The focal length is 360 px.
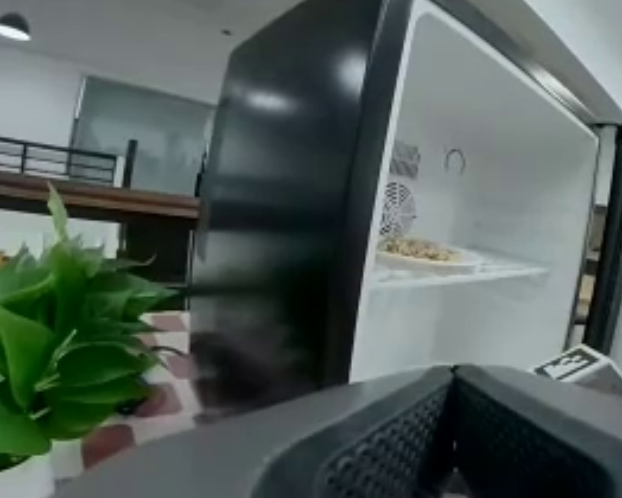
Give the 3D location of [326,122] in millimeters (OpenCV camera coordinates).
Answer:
(7, -77, 215)

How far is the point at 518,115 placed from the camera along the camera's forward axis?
0.337 m

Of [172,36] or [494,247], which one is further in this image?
[172,36]

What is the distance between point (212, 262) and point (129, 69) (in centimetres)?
493.1

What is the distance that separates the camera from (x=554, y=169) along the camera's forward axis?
41.5cm

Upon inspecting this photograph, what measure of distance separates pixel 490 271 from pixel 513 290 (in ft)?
0.541

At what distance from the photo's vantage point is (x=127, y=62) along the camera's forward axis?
13.813 ft

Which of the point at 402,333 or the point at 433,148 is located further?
the point at 402,333

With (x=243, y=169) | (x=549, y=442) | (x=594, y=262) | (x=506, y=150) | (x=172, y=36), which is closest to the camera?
(x=549, y=442)

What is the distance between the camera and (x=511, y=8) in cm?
133.4

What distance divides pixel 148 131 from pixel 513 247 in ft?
17.099

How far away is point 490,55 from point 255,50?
0.239 m

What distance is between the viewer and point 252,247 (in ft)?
1.012

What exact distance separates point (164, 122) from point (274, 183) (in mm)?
5227

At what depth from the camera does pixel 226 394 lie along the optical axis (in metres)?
0.383

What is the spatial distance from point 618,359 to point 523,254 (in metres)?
0.208

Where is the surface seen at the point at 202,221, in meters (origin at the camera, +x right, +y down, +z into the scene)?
(-0.132, -0.031, 0.461)

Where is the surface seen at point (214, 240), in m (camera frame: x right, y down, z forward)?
(-0.103, -0.008, 0.408)

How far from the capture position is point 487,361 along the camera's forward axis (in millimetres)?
517

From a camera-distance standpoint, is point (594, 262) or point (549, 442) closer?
point (549, 442)

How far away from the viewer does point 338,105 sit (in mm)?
204

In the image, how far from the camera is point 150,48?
4250 millimetres

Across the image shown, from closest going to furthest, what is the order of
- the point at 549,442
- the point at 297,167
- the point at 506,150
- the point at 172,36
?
the point at 549,442
the point at 297,167
the point at 506,150
the point at 172,36
